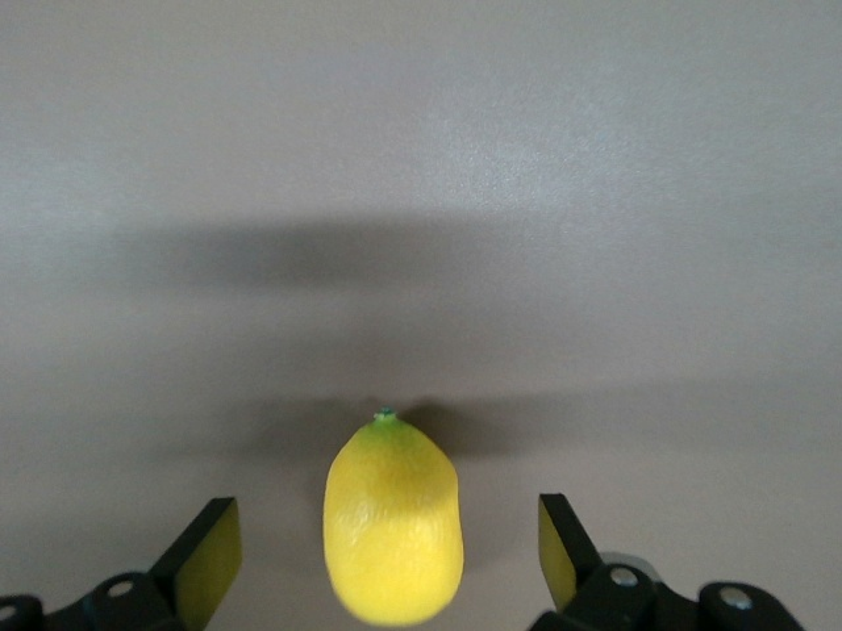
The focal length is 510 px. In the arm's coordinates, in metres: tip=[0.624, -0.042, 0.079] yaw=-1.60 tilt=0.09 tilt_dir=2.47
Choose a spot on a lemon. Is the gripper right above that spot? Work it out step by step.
Lemon: pixel (392, 519)
Where the gripper would land: (403, 439)
Error right in the picture ≈ -0.002 m
Error up in the picture ≈ -0.022 m
Picture right, in the arm's axes = (cos(yaw), sin(yaw)) = (cos(-1.60), sin(-1.60)) = (-0.029, -1.000)
Picture up, in the arm's axes = (-sin(yaw), cos(yaw)) = (1.000, -0.029)
Move = error right × picture right + error up × picture up = -0.002 × (-0.029, -1.000) + (-0.022) × (1.000, -0.029) = (-0.022, 0.003) m
Goal = tip + move = (0.624, -0.042) + (-0.022, 0.003) = (0.602, -0.039) m
Length of the move = √((-0.022)² + 0.003²) = 0.022 m
Lined up (within 0.02 m)? 0.022 ≥ 0.02, so no
